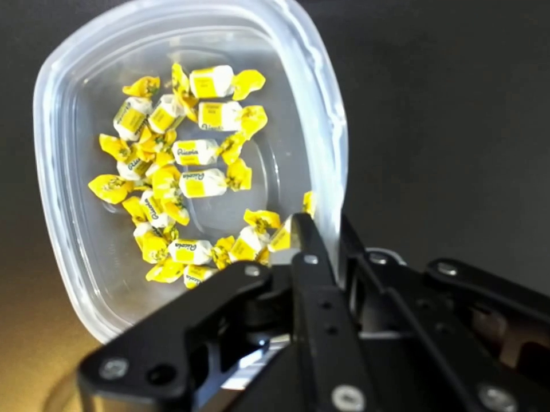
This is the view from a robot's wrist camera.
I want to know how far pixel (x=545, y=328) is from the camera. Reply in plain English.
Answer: Pixel (x=545, y=328) appears at a camera distance of 10.3 centimeters.
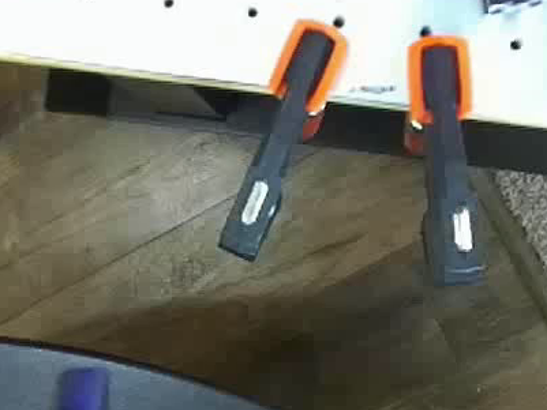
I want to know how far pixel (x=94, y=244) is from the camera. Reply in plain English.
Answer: Pixel (x=94, y=244) appears at a camera distance of 131.0 centimeters.
